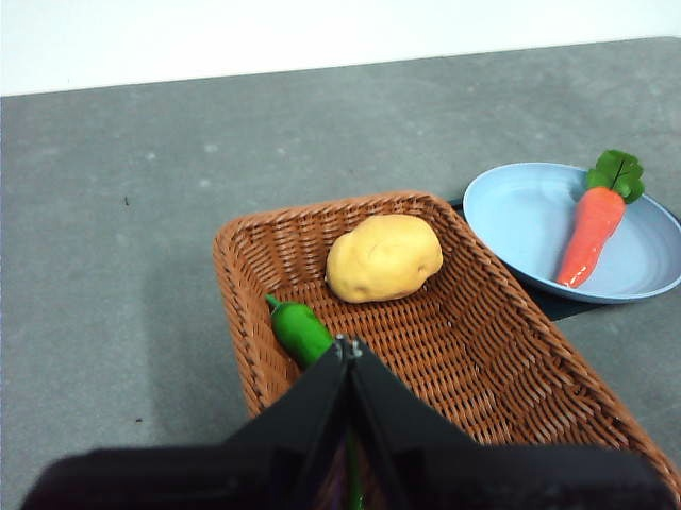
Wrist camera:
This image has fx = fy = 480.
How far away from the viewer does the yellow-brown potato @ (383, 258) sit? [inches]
13.6
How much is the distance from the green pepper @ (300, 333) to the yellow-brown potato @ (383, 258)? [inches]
3.1
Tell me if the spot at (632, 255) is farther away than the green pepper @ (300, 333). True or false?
True.
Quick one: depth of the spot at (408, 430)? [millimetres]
82
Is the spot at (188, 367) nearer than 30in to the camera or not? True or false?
True.
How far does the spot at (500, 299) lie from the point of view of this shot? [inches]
13.4
